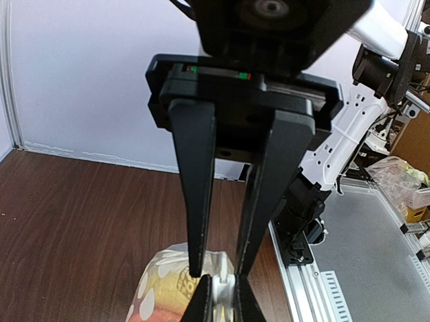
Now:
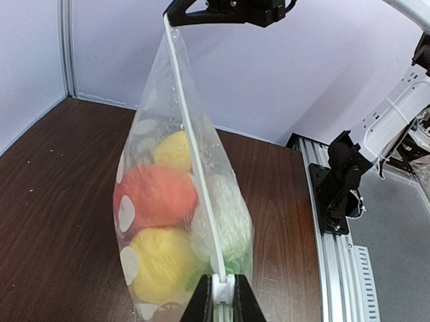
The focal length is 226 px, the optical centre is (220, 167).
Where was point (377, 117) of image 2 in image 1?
[330, 150]
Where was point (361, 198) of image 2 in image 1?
[321, 222]
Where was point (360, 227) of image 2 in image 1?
[324, 252]
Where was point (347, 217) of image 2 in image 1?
[309, 245]
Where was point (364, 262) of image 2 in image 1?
[333, 286]
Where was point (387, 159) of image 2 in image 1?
[343, 174]
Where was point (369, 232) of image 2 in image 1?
[333, 254]
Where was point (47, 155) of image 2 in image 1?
[0, 220]
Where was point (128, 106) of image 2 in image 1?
[76, 155]
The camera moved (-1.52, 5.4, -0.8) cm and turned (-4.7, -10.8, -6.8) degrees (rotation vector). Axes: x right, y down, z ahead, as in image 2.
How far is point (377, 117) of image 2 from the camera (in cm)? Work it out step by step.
Same point in image 1: (330, 150)
Lens distortion: too large to triangulate
Depth by eye: about 32.6 cm
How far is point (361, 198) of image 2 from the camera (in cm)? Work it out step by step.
Same point in image 1: (321, 222)
Lens distortion: too large to triangulate
Depth by eye: about 47.6 cm
